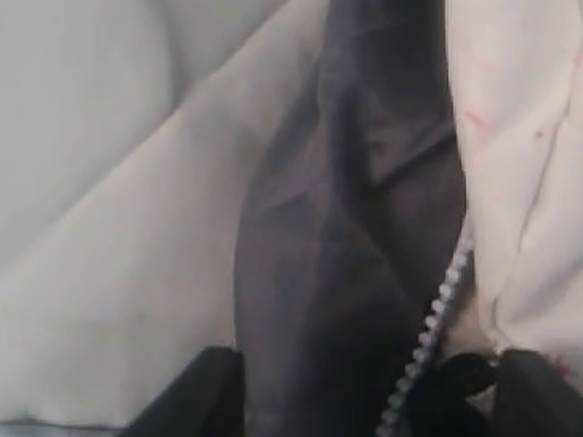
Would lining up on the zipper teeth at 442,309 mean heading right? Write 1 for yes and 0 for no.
1
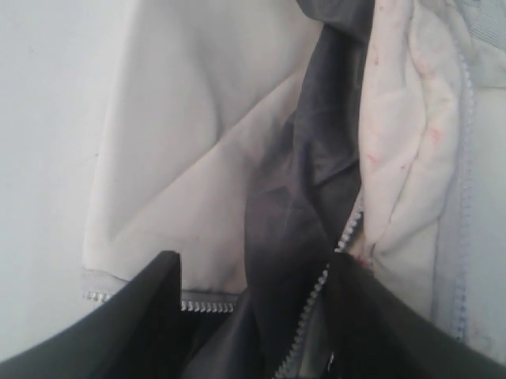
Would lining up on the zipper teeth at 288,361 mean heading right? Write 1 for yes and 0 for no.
1
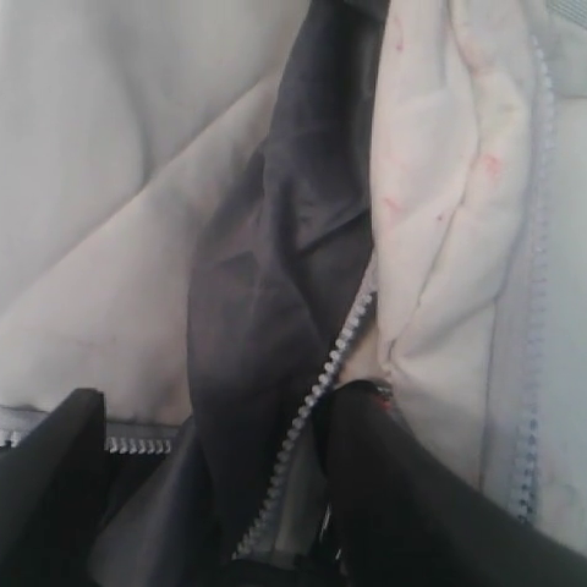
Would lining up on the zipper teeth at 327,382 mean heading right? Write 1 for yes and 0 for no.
1
